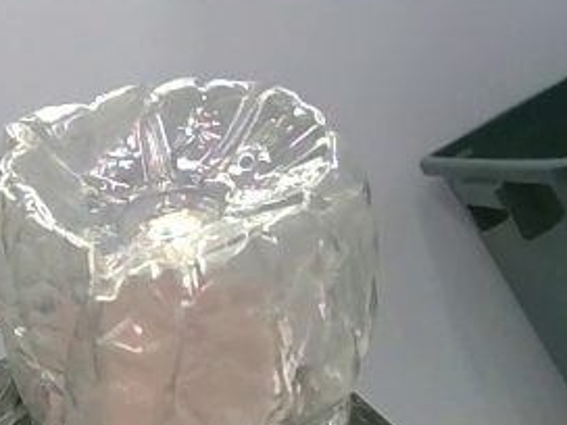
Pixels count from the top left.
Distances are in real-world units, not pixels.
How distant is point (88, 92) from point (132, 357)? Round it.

69 centimetres

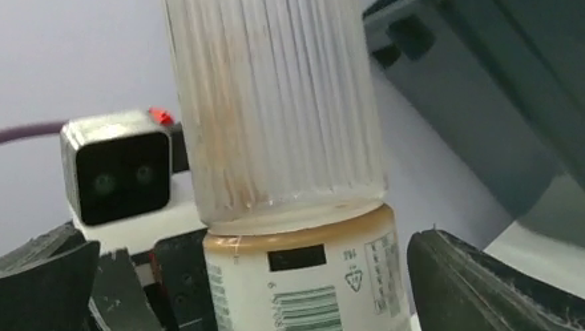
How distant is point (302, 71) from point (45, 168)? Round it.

61 centimetres

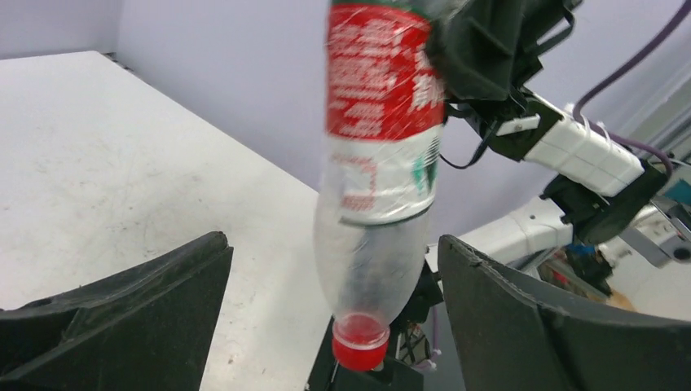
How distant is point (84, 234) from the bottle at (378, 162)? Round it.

46 centimetres

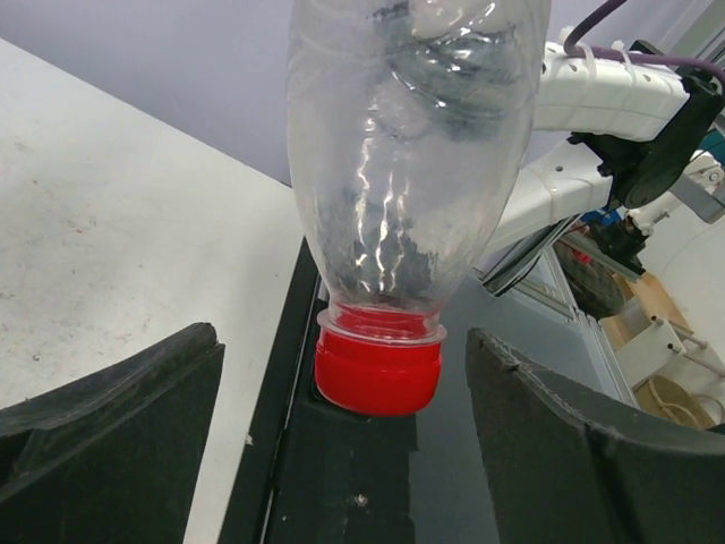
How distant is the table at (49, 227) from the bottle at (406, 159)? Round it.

46 centimetres

